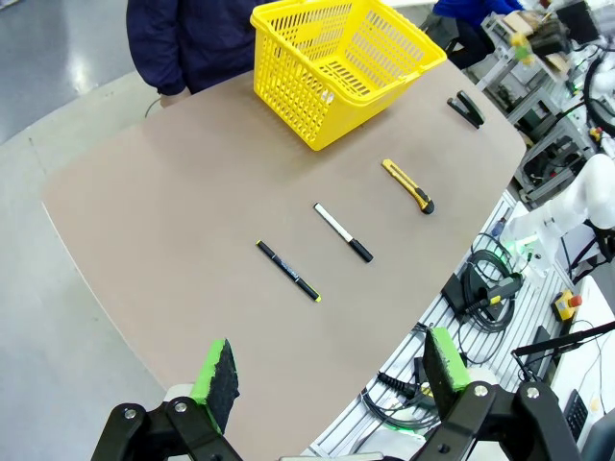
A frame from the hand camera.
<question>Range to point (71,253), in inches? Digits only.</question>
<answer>17.4</answer>
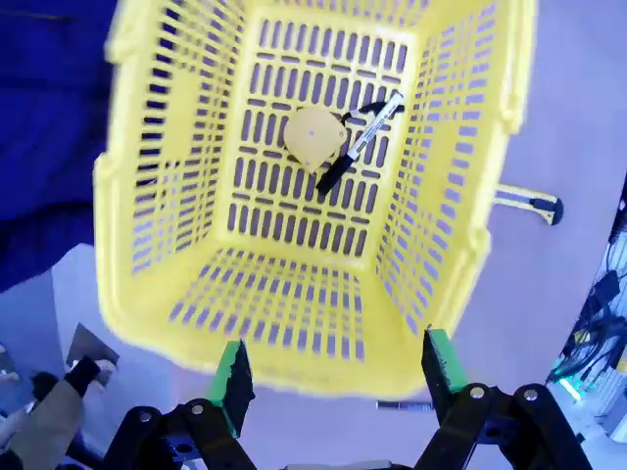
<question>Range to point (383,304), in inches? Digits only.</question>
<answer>13.3</answer>
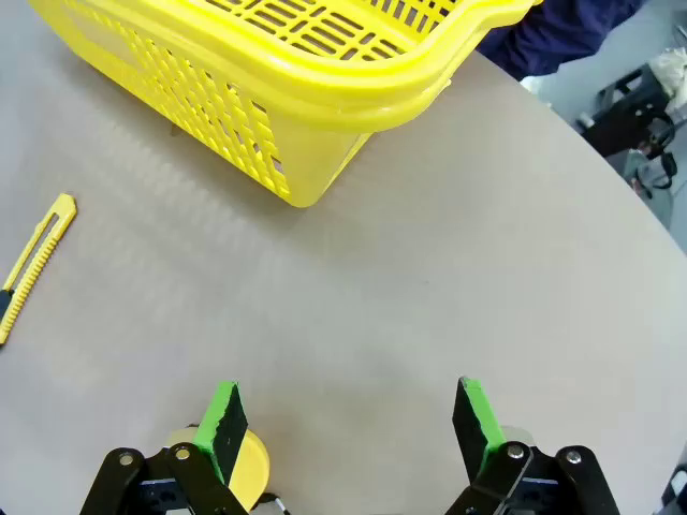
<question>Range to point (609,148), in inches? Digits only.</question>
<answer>54.1</answer>
